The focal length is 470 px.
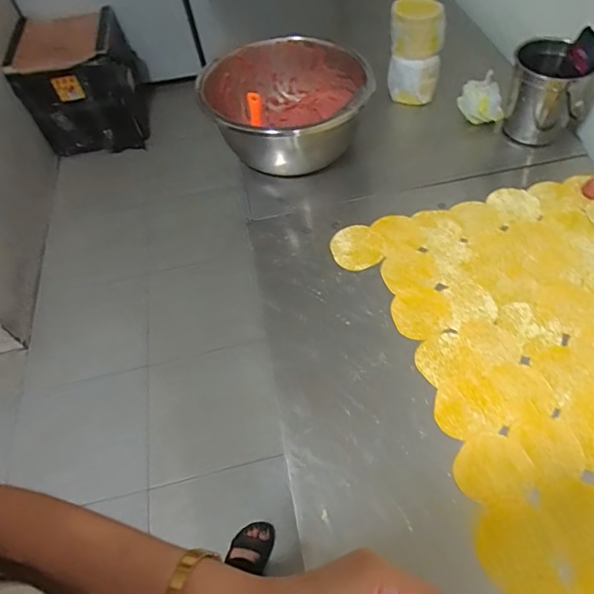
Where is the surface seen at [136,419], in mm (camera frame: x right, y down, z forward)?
(-499, 388, 1528)

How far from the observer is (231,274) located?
177.0 centimetres

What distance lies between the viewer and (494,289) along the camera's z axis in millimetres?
637

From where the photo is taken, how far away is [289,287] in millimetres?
677

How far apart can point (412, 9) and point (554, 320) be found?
0.586 m

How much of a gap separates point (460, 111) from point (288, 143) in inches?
13.64

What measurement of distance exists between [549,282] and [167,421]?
1226 mm

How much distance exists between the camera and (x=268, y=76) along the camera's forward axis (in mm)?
905

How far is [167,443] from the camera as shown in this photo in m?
1.468

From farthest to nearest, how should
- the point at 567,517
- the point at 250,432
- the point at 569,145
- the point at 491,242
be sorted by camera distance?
the point at 250,432, the point at 569,145, the point at 491,242, the point at 567,517

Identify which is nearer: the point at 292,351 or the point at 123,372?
the point at 292,351

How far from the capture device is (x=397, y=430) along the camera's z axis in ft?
1.772

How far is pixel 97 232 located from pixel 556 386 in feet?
6.215

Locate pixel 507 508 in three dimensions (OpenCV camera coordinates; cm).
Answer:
(22.6, 22.7, 47.7)

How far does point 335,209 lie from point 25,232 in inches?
62.37

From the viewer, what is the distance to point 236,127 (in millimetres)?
747

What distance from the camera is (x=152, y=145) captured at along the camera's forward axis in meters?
2.161

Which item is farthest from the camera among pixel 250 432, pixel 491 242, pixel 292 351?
pixel 250 432

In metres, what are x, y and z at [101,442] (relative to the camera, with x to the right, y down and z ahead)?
(-0.597, 0.452, 1.508)

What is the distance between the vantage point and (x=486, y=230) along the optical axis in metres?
0.701

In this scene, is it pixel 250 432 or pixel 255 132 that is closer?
pixel 255 132

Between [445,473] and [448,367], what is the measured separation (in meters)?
0.135

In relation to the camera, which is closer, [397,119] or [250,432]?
[397,119]
